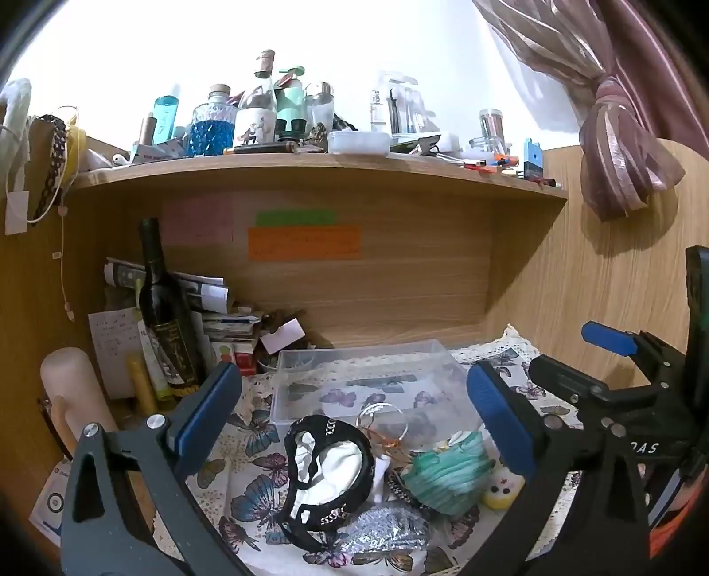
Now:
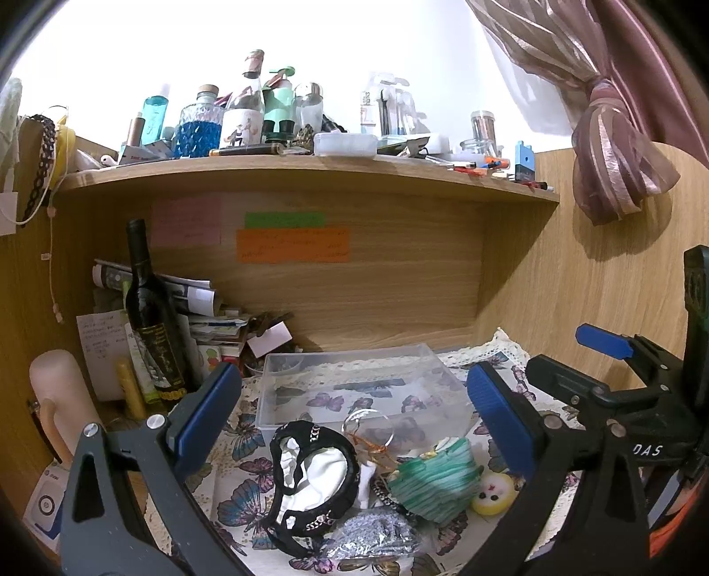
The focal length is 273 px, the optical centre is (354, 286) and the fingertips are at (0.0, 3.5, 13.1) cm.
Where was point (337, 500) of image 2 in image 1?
[352, 494]
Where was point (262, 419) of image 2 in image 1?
[277, 415]
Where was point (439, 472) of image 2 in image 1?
[452, 465]
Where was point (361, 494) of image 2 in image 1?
[375, 487]
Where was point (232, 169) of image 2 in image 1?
[246, 167]
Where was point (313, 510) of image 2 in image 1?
[328, 504]
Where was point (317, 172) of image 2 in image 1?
[330, 169]
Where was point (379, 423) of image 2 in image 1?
[392, 418]
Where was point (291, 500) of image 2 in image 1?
[305, 494]
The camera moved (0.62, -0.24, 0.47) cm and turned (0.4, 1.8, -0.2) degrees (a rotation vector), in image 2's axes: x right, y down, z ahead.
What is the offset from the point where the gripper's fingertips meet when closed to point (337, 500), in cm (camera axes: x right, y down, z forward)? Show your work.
Same point in image 1: (352, 494)
Lens distortion: too large to triangulate
Depth ≈ 17.9 cm
Right of the camera ≈ -1.4 cm
Down from the camera ≈ 18.2 cm
From the fingertips = (right, down, depth) - fingertips = (-1.4, 18.2, 17.9) - (0.0, 3.5, 13.1) = (-1.4, 14.7, 4.8) cm
Is that point where the fingertips would close? no
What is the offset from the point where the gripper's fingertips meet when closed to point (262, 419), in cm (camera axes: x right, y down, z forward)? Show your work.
Same point in image 1: (277, 415)
Lens distortion: too large to triangulate
Depth ≈ 25.6 cm
Right of the camera ≈ -9.8 cm
Down from the camera ≈ 14.3 cm
From the fingertips = (right, down, depth) - fingertips = (-9.8, 14.3, 25.6) - (0.0, 3.5, 13.1) = (-9.8, 10.8, 12.5) cm
Is that point where the fingertips would close? no
